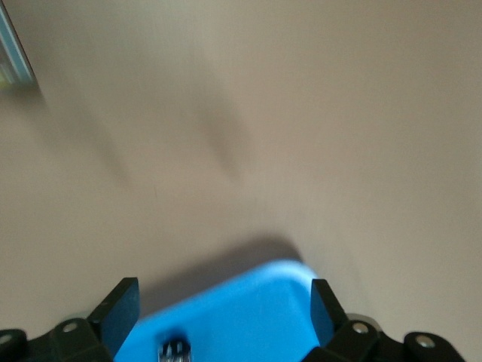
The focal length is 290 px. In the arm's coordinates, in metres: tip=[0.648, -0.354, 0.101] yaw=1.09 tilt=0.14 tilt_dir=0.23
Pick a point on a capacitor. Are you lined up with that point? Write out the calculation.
Capacitor: at (172, 351)
Spot straight below the gripper: (221, 230)
Error right in the image: about -0.048 m
Error up in the image: about -0.106 m
Image right, in the arm's axes = (cos(yaw), sin(yaw)) = (cos(1.09), sin(1.09)) = (0.462, 0.887)
Image up, in the arm's axes = (-sin(yaw), cos(yaw)) = (-0.887, 0.462)
Move = error right * image right + error up * image up = -0.048 * (0.462, 0.887) + (-0.106) * (-0.887, 0.462) = (0.072, -0.092) m
New position = tip + move = (0.648, -0.354) + (0.072, -0.092) = (0.720, -0.446) m
Length of the move = sqrt(0.072^2 + (-0.092)^2) = 0.117 m
Lined up (within 0.02 m)? 0.117 >= 0.02, so no
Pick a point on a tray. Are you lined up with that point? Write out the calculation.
Tray: at (249, 309)
Spot straight below the gripper: (221, 230)
Error right in the image: about 0.025 m
Error up in the image: about -0.082 m
Image right, in the arm's axes = (cos(yaw), sin(yaw)) = (cos(1.09), sin(1.09)) = (0.462, 0.887)
Image up, in the arm's axes = (-sin(yaw), cos(yaw)) = (-0.887, 0.462)
Move = error right * image right + error up * image up = 0.025 * (0.462, 0.887) + (-0.082) * (-0.887, 0.462) = (0.084, -0.016) m
New position = tip + move = (0.648, -0.354) + (0.084, -0.016) = (0.732, -0.370) m
Length of the move = sqrt(0.084^2 + (-0.016)^2) = 0.086 m
Lined up (within 0.02 m)? 0.086 >= 0.02, so no
